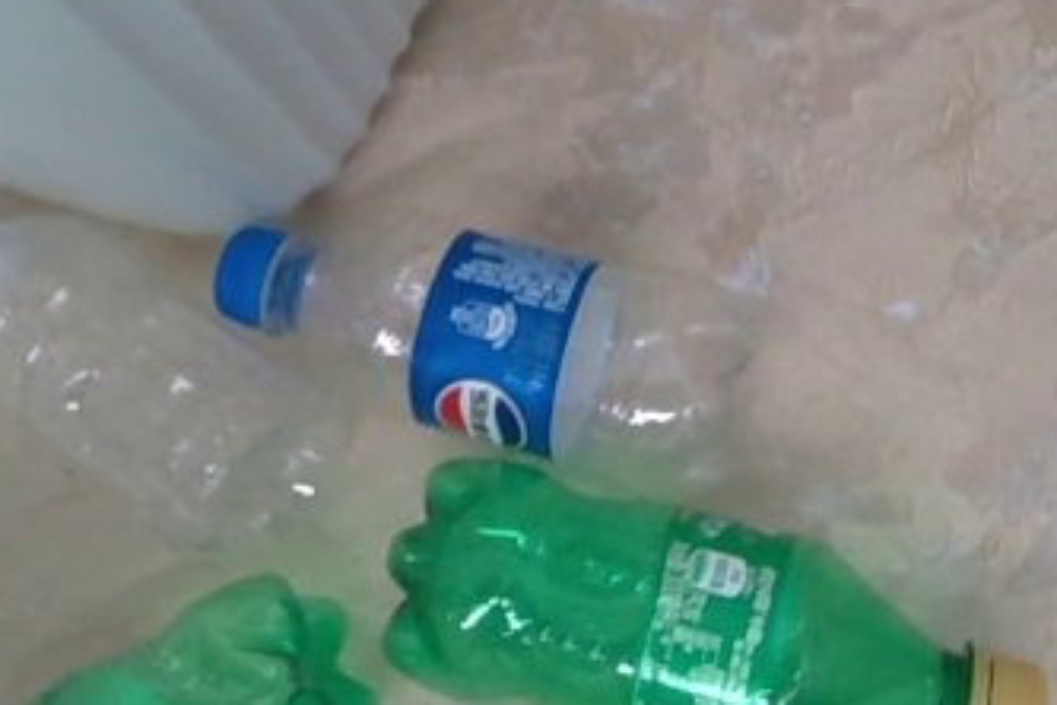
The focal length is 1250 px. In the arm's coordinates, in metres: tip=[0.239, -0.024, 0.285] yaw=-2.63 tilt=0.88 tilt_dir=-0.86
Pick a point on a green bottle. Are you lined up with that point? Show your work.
Green bottle: at (718, 646)
Going straight down, the gripper lands at: (744, 670)
Gap right in the picture ≈ -0.005 m
Gap up in the picture ≈ 0.005 m
Picture right, in the arm's axes = (cos(yaw), sin(yaw)) = (cos(-2.63), sin(-2.63)) = (-0.872, -0.490)
Picture up, in the arm's axes = (-sin(yaw), cos(yaw)) = (0.490, -0.872)
Move = gap right * picture right + gap up * picture up = -0.005 * (-0.872, -0.490) + 0.005 * (0.490, -0.872) = (0.007, -0.002) m
Goal = tip + move = (0.239, -0.024) + (0.007, -0.002) = (0.246, -0.026) m
Distance to move = sqrt(0.007^2 + (-0.002)^2) = 0.007 m
Lined up (within 0.02 m)? 0.007 < 0.02, so yes
